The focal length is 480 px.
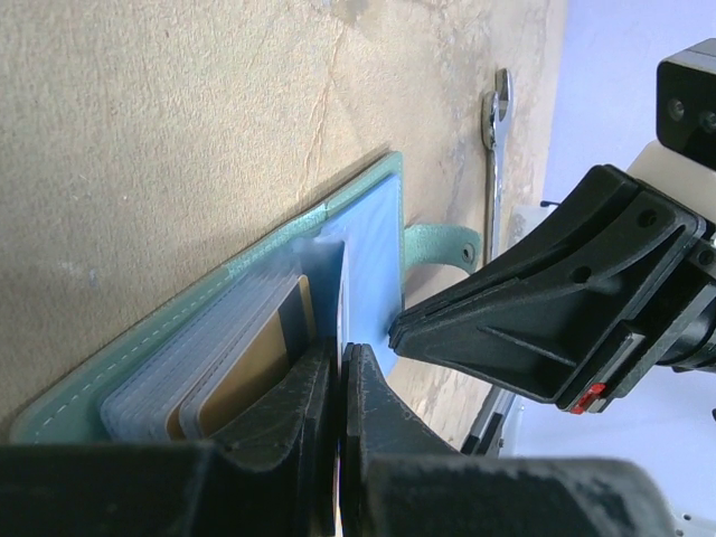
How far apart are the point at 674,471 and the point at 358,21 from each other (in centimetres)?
79.3

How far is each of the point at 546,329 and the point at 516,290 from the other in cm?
2.7

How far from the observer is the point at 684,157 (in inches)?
8.34

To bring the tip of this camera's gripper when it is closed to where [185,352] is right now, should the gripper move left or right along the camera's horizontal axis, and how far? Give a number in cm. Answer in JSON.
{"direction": "left", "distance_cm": 3.5}

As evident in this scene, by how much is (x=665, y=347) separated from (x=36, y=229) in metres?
0.224

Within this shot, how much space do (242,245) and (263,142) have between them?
29mm

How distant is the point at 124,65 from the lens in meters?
0.094

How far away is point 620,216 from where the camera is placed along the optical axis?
197 millimetres

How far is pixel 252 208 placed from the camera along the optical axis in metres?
0.134

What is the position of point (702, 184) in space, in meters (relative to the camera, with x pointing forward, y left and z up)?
(0.199, -0.145, 0.036)

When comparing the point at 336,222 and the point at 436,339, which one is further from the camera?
the point at 436,339

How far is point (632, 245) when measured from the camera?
186 millimetres

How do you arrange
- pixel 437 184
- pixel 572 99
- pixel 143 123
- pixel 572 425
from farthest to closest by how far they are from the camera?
pixel 572 425
pixel 572 99
pixel 437 184
pixel 143 123

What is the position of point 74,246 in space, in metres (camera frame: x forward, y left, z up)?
(0.092, 0.054, 0.004)

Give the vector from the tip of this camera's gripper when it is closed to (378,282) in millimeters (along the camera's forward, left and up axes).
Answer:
(53, -13, 19)

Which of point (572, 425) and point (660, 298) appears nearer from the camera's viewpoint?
point (660, 298)

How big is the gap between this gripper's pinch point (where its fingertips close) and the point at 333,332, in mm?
7

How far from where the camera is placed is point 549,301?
0.203 metres

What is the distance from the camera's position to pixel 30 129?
81mm

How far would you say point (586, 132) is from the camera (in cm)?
59.5

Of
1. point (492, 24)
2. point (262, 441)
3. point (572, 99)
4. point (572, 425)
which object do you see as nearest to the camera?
point (262, 441)

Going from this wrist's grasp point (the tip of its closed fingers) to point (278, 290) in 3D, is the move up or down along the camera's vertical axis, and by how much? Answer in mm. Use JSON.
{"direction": "up", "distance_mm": 19}

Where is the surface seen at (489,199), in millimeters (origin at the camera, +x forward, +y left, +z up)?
(357, -98, 51)

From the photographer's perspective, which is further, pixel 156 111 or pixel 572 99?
pixel 572 99

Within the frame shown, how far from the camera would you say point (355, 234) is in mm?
178

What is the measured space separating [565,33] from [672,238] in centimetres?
46.2

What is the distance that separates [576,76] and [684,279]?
475mm
